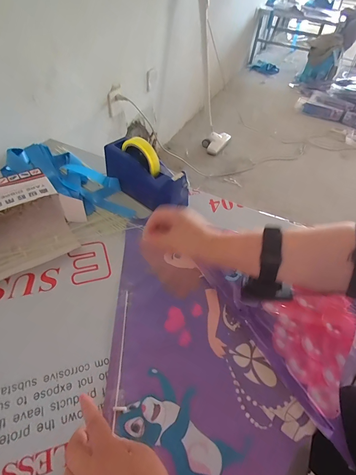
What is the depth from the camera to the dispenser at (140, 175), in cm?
59.8
